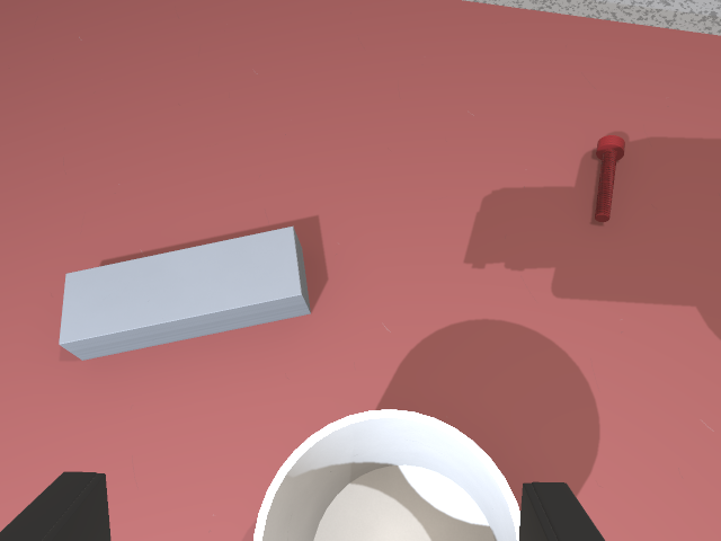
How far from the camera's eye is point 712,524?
0.848ft

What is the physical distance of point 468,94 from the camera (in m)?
0.40

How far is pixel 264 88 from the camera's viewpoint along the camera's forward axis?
423 mm

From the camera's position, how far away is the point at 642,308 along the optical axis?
30.9 cm

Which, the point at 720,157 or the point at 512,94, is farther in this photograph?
the point at 512,94

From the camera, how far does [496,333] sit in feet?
1.03

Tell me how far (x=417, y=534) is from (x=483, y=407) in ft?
0.22

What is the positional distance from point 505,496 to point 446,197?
200 millimetres

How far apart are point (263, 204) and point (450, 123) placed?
0.13 metres

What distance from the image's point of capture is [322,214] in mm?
364

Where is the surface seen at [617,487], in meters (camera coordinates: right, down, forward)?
(0.115, 0.097, 0.270)

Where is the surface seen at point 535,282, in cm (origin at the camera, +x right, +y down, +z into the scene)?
(9.4, 0.6, 32.4)

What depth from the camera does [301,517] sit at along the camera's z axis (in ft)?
0.80

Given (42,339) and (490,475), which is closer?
(490,475)

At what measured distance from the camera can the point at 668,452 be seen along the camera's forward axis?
0.28m

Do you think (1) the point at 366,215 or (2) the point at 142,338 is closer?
(2) the point at 142,338
